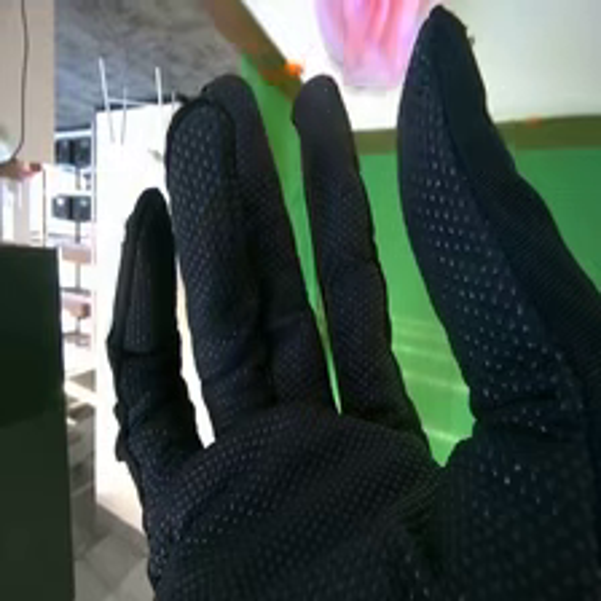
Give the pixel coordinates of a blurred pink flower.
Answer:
(366, 38)

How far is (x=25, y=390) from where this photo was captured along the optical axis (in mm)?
486
